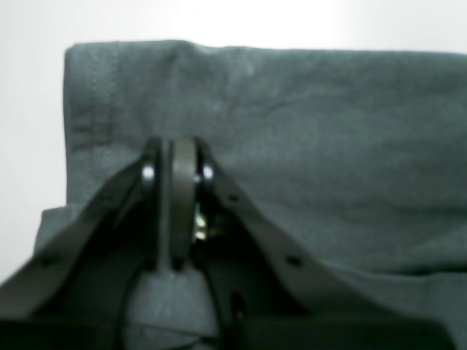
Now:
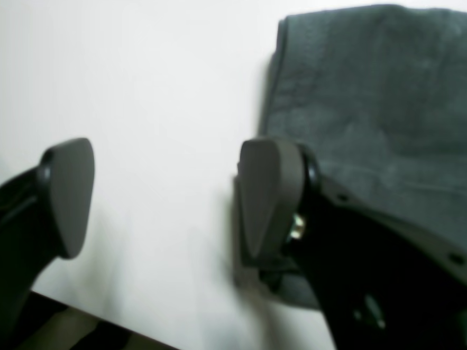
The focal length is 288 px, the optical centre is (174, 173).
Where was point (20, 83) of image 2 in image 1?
out of view
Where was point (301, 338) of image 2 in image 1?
out of view
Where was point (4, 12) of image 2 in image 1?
out of view
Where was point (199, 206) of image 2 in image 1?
hidden
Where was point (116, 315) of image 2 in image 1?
out of view
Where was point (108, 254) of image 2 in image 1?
out of view
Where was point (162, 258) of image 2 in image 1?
out of view
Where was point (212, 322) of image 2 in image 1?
out of view
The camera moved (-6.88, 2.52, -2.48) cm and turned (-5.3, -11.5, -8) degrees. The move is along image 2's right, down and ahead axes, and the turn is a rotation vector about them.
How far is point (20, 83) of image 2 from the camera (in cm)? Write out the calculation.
In image 1: out of view, so can't triangulate
Depth by eye ≈ 20.7 cm
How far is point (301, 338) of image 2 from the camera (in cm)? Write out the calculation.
In image 1: out of view, so can't triangulate
Depth by eye ≈ 15.2 cm
